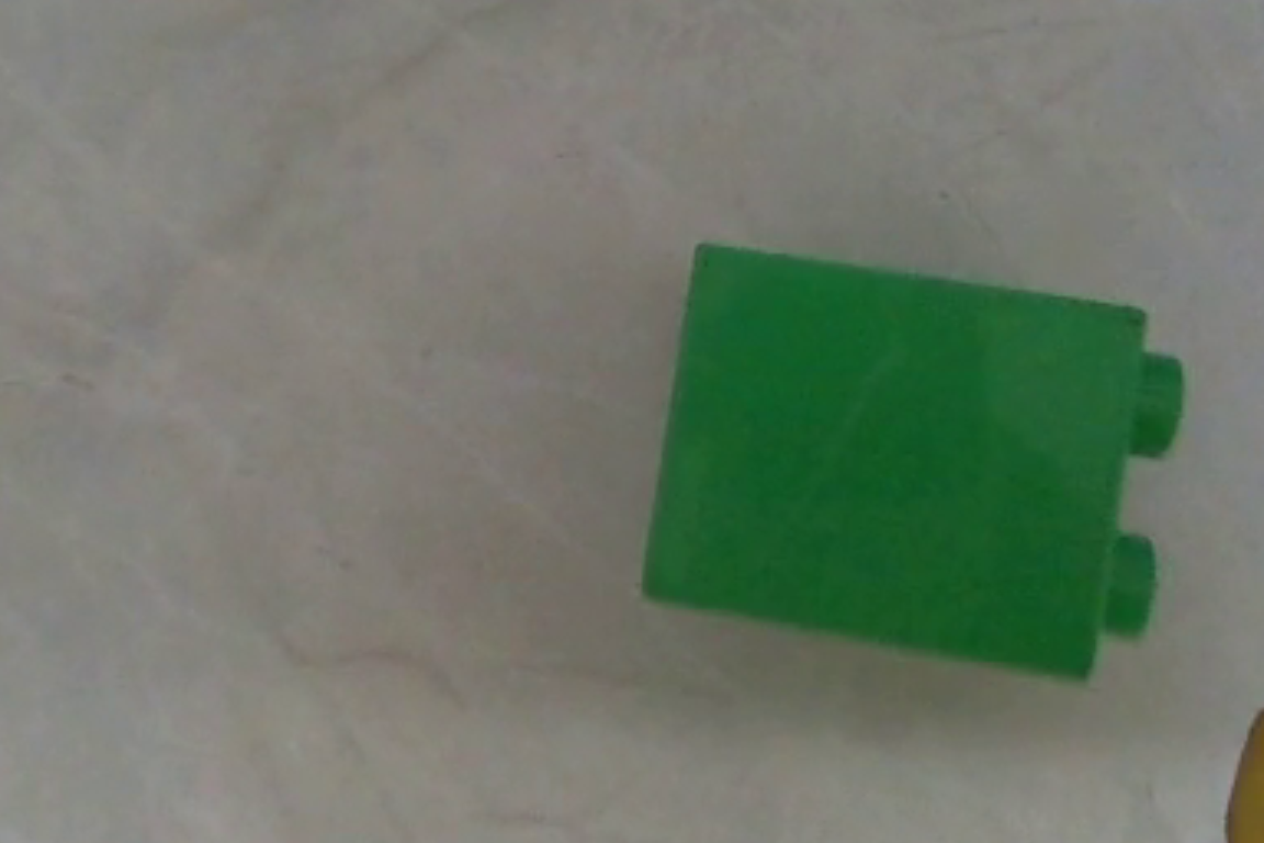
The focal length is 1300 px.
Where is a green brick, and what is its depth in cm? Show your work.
Position in the image: (903, 459)
Opposite edges: (668, 424), (1120, 496)
Size in pixels = √((1120 − 668)² + (496 − 424)²) = 458 px
True size ≈ 3.8 cm
Depth = focal length × true size ÷ size in pixels = 1300 × 3.8 ÷ 458 = 10.8 cm
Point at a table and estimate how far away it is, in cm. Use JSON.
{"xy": [133, 232], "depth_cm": 15.7}
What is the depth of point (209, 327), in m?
0.15
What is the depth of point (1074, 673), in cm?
10.6
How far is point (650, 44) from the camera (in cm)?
14.7
